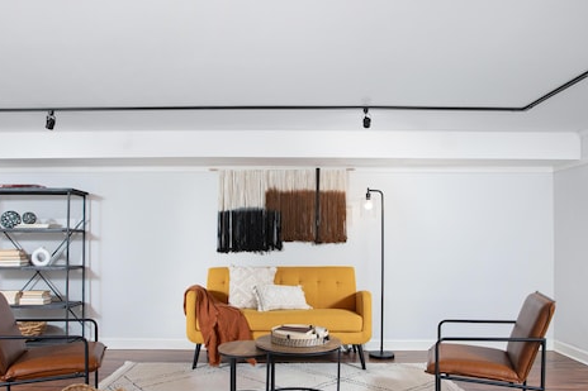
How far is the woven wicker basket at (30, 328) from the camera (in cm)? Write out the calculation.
Edge pixels: (17, 325), (47, 325)
Real size ~ 31.4 cm
Size in pixels = 47 - 17 = 30 px
Focal length ~ 480 px
Depth = focal length * real size / size in pixels = 480 * 31.4 / 30 = 502.4 cm
